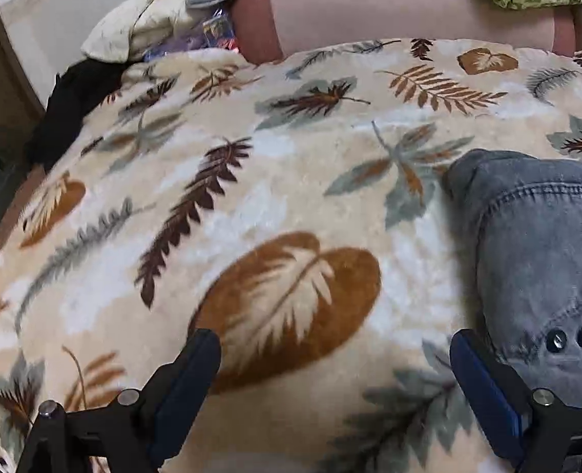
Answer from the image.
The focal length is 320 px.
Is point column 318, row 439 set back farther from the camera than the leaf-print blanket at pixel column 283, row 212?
Nope
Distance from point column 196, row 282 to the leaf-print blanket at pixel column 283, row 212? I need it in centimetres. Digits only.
9.4
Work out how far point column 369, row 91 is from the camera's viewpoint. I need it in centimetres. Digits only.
38.4
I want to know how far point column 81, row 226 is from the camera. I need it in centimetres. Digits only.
33.6
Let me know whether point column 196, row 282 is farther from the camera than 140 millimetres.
Yep
